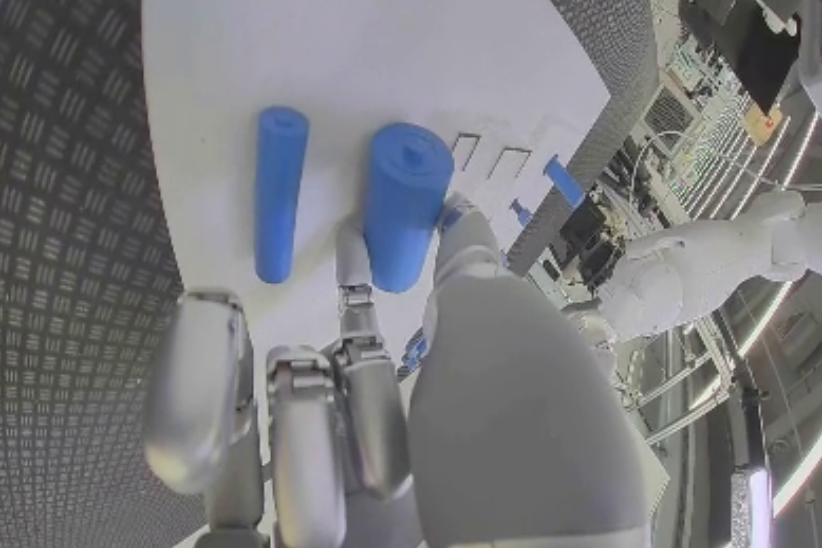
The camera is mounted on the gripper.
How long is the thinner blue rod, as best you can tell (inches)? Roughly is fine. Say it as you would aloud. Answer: Two inches
